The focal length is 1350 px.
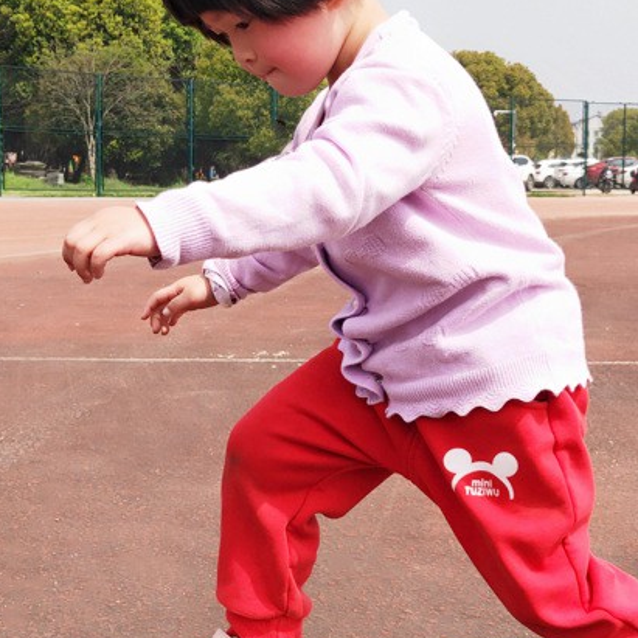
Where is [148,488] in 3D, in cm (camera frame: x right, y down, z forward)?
(-62, 61, 487)

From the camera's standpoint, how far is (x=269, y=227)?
2.07m

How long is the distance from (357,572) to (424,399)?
1615mm

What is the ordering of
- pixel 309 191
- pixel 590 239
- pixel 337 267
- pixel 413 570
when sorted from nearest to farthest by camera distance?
1. pixel 309 191
2. pixel 337 267
3. pixel 413 570
4. pixel 590 239

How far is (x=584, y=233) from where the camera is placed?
19.6 m

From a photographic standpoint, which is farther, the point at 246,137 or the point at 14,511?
the point at 246,137

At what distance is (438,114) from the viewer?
2.25 metres

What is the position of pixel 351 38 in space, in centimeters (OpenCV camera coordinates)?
(6, -49, 239)

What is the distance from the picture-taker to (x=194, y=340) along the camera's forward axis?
27.8 feet

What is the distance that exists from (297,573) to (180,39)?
61960 millimetres

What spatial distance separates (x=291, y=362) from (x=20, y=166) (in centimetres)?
2875

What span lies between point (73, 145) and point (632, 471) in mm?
32662

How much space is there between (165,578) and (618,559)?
135 centimetres

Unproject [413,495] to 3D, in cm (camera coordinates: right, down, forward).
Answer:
(34, 63, 483)

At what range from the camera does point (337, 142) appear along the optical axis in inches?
84.6

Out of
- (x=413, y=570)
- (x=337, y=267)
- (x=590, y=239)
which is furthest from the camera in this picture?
(x=590, y=239)

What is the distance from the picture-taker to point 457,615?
3.55 m

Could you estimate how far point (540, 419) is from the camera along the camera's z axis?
239 cm

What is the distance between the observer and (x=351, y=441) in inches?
101

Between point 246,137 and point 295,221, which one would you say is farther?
point 246,137

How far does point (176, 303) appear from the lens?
9.09 ft

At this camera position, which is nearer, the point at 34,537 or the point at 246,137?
the point at 34,537

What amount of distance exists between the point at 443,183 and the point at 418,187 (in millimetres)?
61
